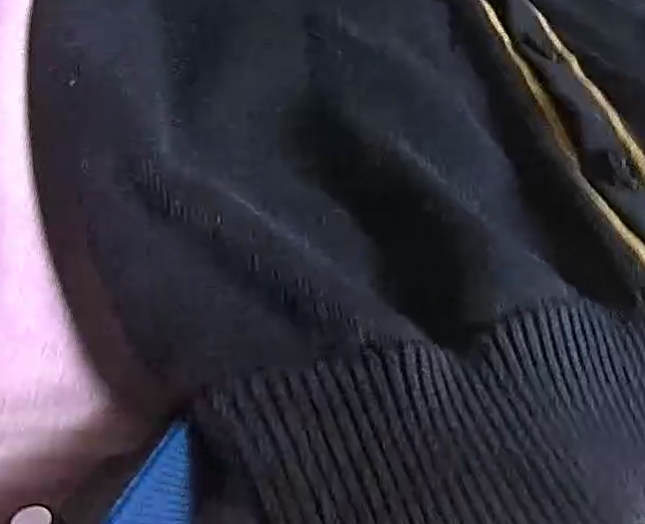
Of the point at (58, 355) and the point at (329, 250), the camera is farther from the point at (329, 250).
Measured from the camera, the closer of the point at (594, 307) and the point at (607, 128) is the point at (594, 307).
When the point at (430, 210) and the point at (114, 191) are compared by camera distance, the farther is the point at (430, 210).
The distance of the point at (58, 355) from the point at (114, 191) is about 3.3 centimeters.
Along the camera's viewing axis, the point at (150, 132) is 12.7 centimeters out.
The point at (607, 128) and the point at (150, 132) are 13.7 centimeters apart.
